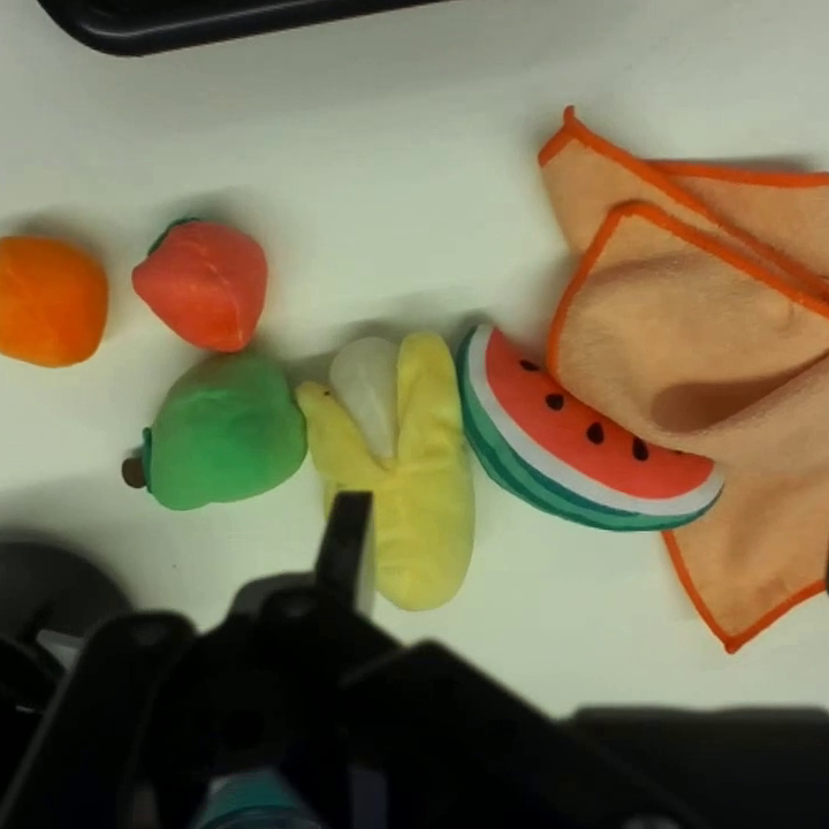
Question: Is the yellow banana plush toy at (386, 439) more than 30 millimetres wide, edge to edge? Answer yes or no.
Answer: Yes.

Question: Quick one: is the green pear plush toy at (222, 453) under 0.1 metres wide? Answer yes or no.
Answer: Yes.

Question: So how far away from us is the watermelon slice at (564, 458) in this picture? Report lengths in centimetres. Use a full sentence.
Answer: The watermelon slice at (564, 458) has a depth from the camera of 36 centimetres.

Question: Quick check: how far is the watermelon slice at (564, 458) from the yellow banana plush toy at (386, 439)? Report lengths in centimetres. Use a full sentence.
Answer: The yellow banana plush toy at (386, 439) lies at a distance from the watermelon slice at (564, 458) of about 8 centimetres.

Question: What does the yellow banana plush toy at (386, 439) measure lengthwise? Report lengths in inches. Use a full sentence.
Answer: The object referred to as the yellow banana plush toy at (386, 439) is roughly 5 inches long.

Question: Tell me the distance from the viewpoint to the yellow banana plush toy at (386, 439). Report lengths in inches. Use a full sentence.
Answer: The range from the camera to the yellow banana plush toy at (386, 439) is 14 inches.

